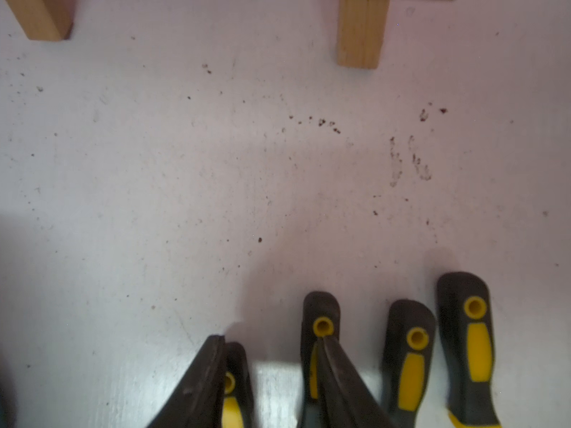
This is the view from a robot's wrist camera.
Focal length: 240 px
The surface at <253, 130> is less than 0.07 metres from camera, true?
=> No
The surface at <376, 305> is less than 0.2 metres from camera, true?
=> Yes
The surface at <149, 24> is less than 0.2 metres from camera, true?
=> Yes
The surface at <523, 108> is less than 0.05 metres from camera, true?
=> No
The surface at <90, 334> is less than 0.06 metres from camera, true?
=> No
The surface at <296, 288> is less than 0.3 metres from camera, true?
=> Yes
